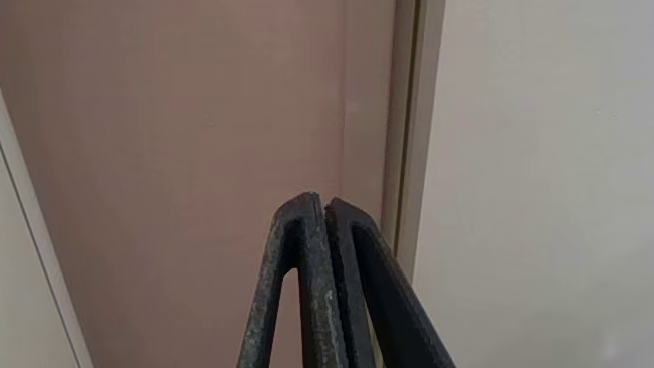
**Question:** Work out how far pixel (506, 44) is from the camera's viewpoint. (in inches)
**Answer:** roughly 18.0 inches

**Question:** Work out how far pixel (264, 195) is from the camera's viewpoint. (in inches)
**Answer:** roughly 23.4 inches

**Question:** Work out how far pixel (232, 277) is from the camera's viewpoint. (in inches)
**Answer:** roughly 25.5 inches

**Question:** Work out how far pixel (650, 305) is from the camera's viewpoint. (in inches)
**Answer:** roughly 23.6 inches

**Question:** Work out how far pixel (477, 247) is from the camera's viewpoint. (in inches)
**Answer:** roughly 21.6 inches

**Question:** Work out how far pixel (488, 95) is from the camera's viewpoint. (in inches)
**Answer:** roughly 18.7 inches

